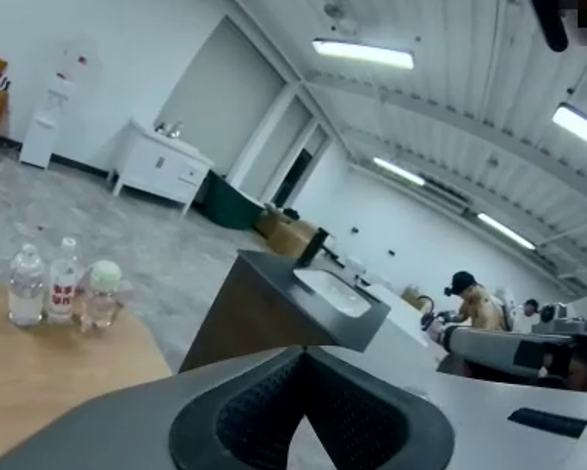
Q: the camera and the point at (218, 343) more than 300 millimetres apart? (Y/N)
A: Y
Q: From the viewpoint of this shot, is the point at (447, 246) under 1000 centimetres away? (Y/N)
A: Y
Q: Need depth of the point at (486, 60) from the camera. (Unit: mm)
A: approximately 1372 millimetres
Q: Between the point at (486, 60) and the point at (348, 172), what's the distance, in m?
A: approximately 4.047 metres
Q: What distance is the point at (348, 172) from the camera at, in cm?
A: approximately 540.2 centimetres
